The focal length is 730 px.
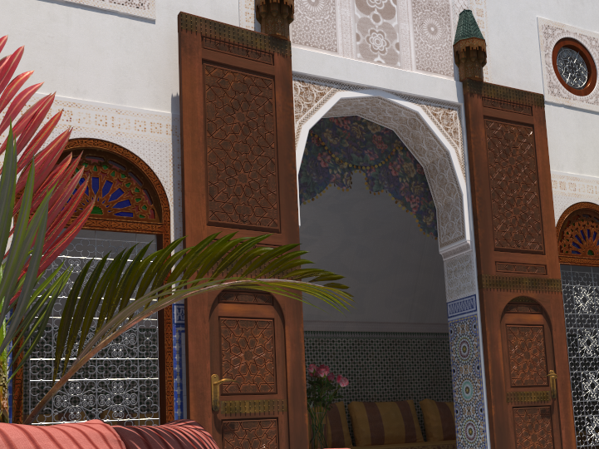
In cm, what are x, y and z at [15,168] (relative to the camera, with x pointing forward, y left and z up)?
(198, 74, 14)

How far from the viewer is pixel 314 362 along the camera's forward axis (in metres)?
5.97

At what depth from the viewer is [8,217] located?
1986mm

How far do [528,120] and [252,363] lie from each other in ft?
7.50

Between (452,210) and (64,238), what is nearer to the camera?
(64,238)

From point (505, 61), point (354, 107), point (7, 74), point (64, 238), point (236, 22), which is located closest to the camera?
point (64, 238)

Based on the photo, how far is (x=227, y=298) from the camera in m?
3.27

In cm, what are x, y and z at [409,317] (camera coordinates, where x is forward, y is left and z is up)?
(647, -99, -83)

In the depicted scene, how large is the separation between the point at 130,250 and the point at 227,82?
134 centimetres

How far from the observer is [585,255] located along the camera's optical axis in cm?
440

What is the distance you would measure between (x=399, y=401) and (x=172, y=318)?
3.34 metres

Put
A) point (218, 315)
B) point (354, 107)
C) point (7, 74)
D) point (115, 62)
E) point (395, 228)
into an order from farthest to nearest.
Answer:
1. point (395, 228)
2. point (354, 107)
3. point (115, 62)
4. point (218, 315)
5. point (7, 74)

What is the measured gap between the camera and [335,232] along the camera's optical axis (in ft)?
20.9

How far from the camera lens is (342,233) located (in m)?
6.41

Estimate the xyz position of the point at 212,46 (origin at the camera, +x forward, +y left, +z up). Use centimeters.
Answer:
(356, 40, 81)

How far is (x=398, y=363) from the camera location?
630cm

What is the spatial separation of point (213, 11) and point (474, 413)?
247 centimetres

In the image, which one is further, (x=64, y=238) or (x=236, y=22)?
(x=236, y=22)

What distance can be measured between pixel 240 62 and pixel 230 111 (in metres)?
0.26

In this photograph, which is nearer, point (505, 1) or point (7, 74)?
point (7, 74)

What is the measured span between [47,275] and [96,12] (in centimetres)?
242

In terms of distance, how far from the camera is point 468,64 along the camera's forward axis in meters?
4.26

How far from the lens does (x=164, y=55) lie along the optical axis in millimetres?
3559
